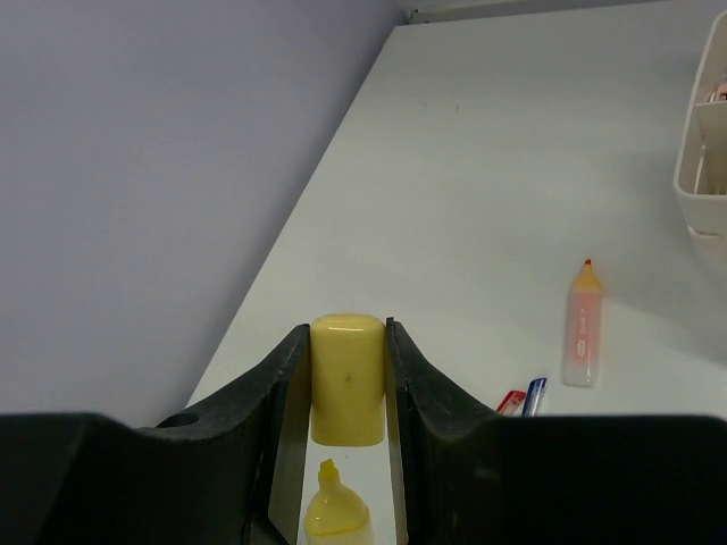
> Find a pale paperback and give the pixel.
The camera can't see the pale paperback from here.
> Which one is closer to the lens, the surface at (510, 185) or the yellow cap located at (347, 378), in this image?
The yellow cap located at (347, 378)
